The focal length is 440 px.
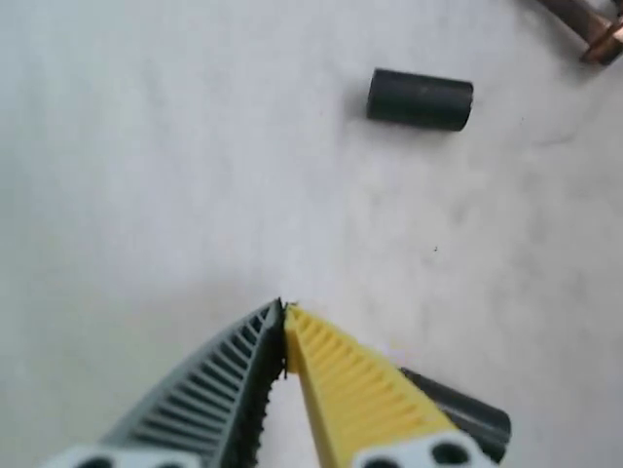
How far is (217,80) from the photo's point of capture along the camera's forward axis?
0.16m

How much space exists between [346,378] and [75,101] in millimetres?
137

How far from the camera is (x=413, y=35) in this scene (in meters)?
0.17

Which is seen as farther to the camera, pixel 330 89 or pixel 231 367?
pixel 330 89

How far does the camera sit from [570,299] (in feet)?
0.47

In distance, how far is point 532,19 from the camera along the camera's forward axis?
0.17 meters

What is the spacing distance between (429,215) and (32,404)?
0.14 m

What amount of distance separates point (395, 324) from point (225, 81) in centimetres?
10.5

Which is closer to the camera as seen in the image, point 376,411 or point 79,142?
point 376,411

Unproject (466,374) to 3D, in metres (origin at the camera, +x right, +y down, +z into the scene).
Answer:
(0.048, 0.044, 0.139)

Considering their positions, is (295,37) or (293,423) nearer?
(293,423)

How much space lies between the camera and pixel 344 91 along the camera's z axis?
160 mm

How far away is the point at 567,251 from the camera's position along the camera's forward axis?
14.8cm

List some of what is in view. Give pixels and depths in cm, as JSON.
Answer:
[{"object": "black sleeve", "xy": [419, 97], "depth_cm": 14.5}]

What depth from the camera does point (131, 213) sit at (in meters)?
0.15

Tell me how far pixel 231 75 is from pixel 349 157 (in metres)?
0.05

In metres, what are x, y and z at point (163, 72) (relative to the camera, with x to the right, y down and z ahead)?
(-0.055, -0.060, 0.162)

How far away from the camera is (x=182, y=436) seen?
8.2 centimetres
